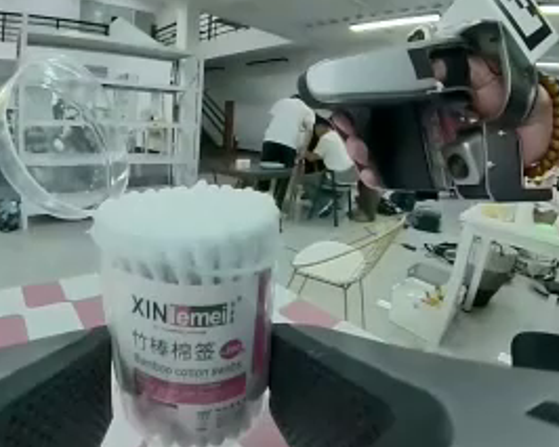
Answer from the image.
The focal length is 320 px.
What is the distance between the camera and the spot at pixel (x=410, y=183), in millimeters? Roughly is fine. roughly 242 mm
Please estimate how far the spot at pixel (x=381, y=143) lies from the spot at pixel (x=433, y=219). (in millimeters) Roughly is fine. roughly 3975 mm
In this picture, how far from the camera is the spot at pixel (x=444, y=53), in millimeters? Roughly is fine. roughly 174 mm
Work out which of the spot at pixel (x=433, y=219) and the spot at pixel (x=427, y=160) is closer to the camera. the spot at pixel (x=427, y=160)
How far is the spot at pixel (x=381, y=143) from me, looking through this camera, in millimeters? Roughly is fine. roughly 237 mm
